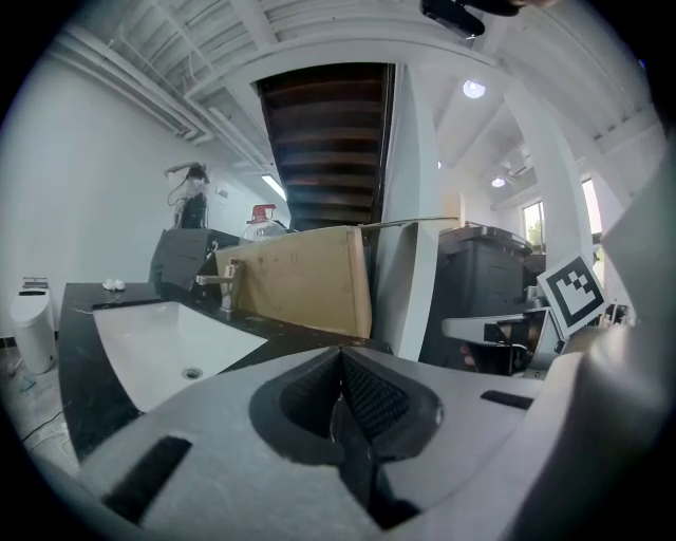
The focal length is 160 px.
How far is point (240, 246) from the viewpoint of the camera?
487 millimetres

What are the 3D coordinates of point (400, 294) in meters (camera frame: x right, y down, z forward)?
(0.318, 0.129, 0.773)

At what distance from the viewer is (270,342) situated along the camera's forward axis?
325 mm

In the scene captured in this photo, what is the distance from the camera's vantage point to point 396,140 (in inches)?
54.53

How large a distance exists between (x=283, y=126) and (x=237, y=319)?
6.769 feet

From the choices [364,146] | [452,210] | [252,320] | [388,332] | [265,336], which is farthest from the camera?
[452,210]

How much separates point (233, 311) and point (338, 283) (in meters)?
0.357

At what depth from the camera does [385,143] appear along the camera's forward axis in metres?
1.477

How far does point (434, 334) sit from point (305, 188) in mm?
2210

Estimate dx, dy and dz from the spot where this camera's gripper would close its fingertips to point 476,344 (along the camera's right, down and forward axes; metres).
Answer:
(0.136, 0.026, 0.016)

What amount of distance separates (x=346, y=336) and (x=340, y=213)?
2.159m

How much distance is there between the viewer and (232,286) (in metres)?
0.445

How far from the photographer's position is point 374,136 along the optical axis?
1347mm

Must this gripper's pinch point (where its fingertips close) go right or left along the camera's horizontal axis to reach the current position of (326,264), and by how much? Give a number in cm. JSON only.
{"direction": "left", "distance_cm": 3.7}

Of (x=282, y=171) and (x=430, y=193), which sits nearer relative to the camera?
(x=430, y=193)

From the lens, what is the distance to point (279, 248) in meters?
0.441

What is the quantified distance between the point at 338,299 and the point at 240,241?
0.561 meters

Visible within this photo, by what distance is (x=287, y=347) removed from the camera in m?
0.322

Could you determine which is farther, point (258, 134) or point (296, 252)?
point (258, 134)

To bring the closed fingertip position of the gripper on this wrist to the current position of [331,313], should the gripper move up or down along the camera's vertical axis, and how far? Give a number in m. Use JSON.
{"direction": "down", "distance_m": 0.070}

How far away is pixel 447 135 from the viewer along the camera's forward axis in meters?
2.749

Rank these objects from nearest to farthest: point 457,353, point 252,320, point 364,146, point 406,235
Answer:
point 252,320 → point 457,353 → point 406,235 → point 364,146

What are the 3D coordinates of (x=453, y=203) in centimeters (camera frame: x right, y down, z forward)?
(143.7, -81.8, 165.3)

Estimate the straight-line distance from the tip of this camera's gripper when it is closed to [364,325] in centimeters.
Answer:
37.3

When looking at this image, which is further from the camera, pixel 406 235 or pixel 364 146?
pixel 364 146

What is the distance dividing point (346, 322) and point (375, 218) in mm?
2054

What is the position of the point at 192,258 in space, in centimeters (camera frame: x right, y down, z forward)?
(-79.3, -5.8, 69.3)
